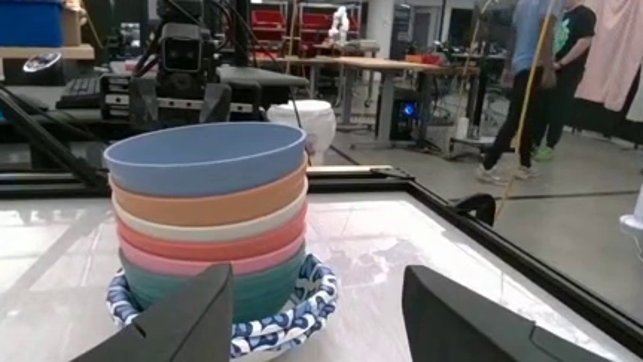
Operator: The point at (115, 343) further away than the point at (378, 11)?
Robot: Nope
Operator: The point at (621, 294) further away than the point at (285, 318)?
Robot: Yep
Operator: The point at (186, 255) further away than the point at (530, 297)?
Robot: Nope
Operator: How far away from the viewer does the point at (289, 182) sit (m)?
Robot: Approx. 0.345 m
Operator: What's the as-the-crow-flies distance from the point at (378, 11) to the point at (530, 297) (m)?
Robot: Approx. 5.074 m
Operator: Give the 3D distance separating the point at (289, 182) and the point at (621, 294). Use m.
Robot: Approx. 2.357 m
